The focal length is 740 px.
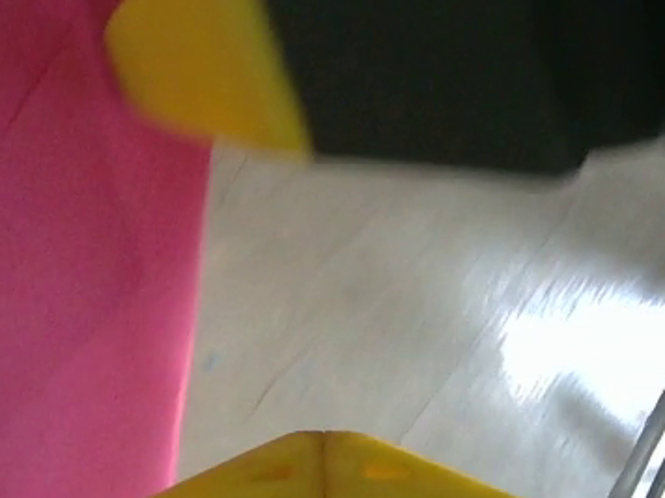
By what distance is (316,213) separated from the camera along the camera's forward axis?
14.9 centimetres

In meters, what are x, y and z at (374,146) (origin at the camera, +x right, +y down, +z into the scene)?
(0.005, -0.013, 0.093)

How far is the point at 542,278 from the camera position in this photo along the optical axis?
20.7 cm

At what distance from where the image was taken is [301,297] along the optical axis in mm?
149

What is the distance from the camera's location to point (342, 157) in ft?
0.309

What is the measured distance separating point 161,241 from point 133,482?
0.136ft

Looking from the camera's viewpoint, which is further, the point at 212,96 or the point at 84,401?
the point at 84,401

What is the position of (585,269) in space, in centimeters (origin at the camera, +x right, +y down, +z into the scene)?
(7.6, 0.6, 22.3)

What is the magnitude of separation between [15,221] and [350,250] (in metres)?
0.070

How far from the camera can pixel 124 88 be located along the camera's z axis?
116 millimetres

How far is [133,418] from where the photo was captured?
12.6 cm

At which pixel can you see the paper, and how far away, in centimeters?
(12, 213), 10.9 centimeters

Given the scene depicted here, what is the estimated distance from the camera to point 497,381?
0.644 ft

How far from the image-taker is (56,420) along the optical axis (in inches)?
4.60

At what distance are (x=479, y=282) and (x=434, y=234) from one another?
2.2cm

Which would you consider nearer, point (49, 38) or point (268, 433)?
point (49, 38)

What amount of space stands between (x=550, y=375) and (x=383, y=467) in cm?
14.3

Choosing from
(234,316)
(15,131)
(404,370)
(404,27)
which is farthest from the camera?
(404,370)
